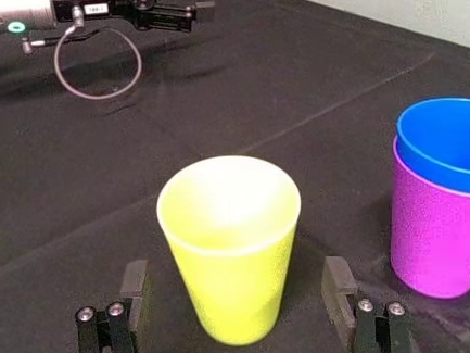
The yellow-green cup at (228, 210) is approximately 6 centimetres in width.
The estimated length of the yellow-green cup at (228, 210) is 9 centimetres.
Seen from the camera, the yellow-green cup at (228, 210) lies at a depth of 22 centimetres.
